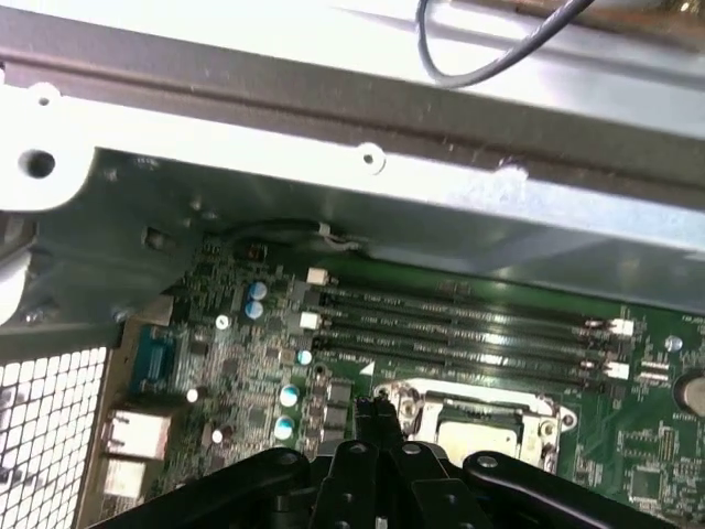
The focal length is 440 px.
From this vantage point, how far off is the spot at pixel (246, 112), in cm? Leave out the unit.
6.8

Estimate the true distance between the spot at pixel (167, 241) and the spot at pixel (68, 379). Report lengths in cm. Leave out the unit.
6.2

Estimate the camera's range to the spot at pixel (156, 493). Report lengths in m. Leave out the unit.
0.200

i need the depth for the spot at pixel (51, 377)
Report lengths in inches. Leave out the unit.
5.5

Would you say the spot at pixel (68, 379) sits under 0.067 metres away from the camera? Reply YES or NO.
NO

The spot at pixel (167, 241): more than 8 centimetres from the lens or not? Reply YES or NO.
YES

